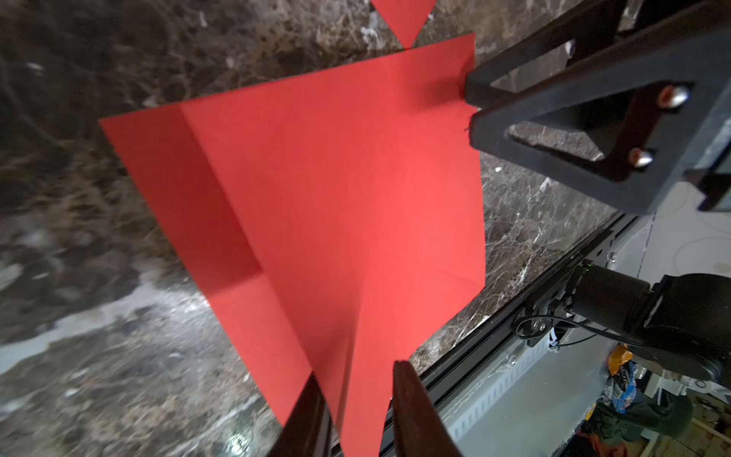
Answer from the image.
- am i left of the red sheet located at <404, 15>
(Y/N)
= Y.
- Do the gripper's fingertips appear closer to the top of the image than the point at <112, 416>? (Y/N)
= Y.
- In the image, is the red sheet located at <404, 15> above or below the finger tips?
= Above.
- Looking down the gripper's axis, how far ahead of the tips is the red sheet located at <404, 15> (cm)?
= 10.0
